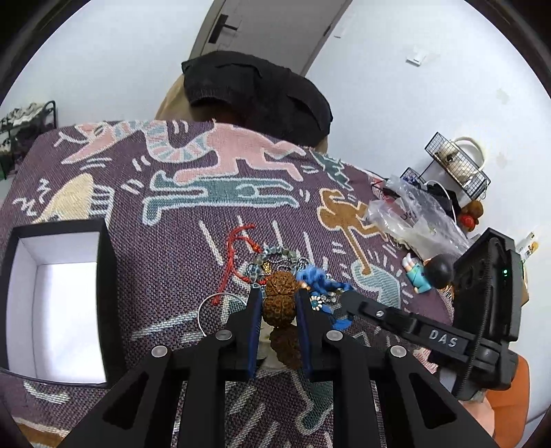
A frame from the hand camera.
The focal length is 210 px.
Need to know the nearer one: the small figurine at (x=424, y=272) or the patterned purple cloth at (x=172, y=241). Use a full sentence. Depth-wise, of the small figurine at (x=424, y=272) and the patterned purple cloth at (x=172, y=241), the nearer is the patterned purple cloth.
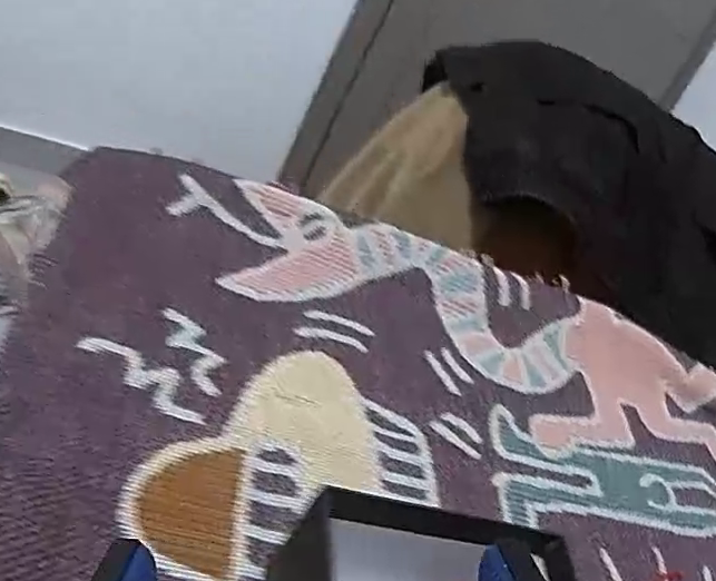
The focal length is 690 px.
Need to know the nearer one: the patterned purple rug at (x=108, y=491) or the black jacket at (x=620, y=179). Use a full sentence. Depth-wise, of the patterned purple rug at (x=108, y=491) and the black jacket at (x=620, y=179), the nearer is the patterned purple rug.
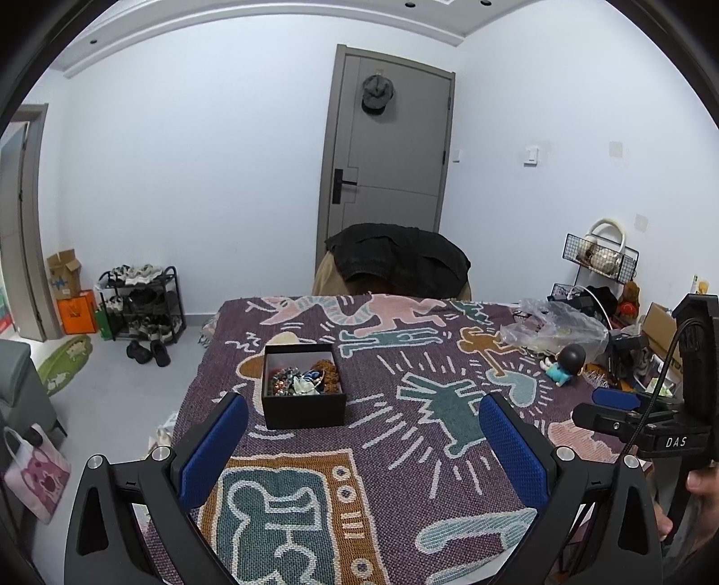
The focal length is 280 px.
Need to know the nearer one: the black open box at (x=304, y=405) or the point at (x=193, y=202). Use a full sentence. Depth-wise, of the black open box at (x=304, y=405) and the point at (x=193, y=202), the nearer is the black open box at (x=304, y=405).
